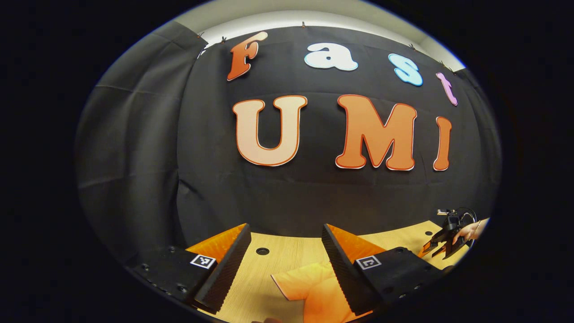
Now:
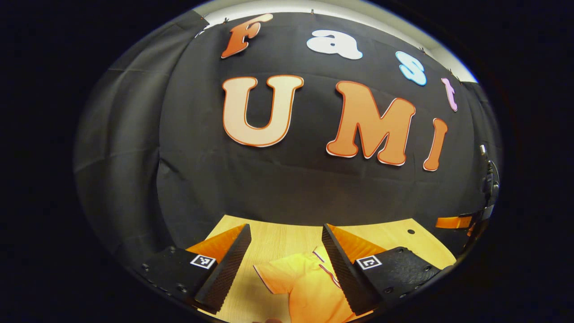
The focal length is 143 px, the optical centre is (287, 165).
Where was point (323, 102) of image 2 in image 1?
[327, 118]
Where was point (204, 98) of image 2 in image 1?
[216, 122]
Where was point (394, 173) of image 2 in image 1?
[405, 178]
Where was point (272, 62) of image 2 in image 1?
[276, 82]
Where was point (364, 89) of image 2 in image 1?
[364, 100]
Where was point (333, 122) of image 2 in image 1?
[339, 136]
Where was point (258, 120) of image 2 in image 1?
[269, 141]
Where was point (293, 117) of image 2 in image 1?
[301, 135]
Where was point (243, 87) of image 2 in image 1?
[252, 110]
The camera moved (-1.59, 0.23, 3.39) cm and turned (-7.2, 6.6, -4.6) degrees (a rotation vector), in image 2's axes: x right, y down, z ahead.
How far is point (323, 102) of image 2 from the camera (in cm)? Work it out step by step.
In image 1: (327, 118)
Lens distortion: too large to triangulate
Depth by eye ≈ 47.2 cm
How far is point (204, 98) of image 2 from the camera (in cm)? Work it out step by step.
In image 1: (216, 122)
Lens distortion: too large to triangulate
Depth by eye ≈ 50.9 cm
